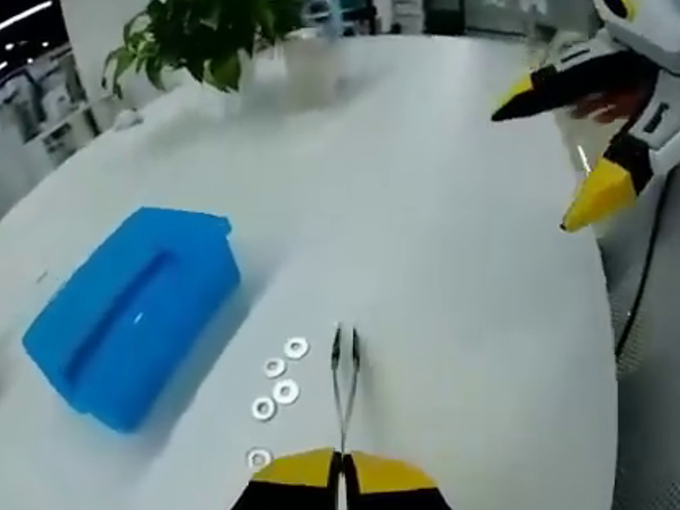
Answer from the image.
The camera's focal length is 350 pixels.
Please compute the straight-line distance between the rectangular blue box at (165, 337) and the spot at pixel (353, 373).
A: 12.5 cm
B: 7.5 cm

A

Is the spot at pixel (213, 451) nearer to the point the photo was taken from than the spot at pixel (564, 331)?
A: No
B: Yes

B

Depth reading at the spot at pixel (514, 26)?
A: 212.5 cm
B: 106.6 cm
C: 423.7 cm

C

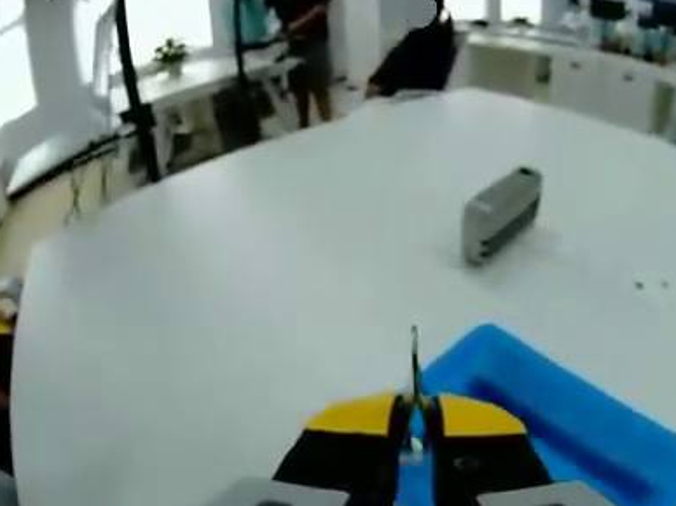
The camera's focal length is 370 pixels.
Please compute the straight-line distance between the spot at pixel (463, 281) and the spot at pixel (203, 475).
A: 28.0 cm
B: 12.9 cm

A

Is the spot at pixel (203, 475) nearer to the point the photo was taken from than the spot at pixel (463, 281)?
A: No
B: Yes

B

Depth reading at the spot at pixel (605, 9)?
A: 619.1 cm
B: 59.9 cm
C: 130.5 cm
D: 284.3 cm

D

